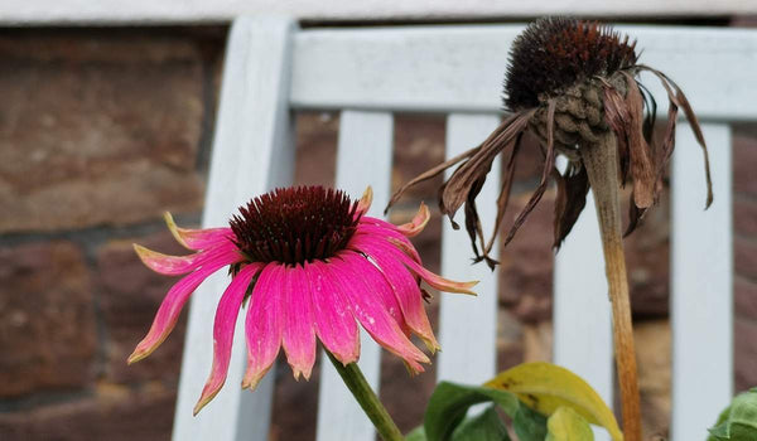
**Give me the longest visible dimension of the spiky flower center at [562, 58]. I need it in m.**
around 0.038 meters

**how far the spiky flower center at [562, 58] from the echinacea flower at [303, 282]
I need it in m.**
around 0.101 meters

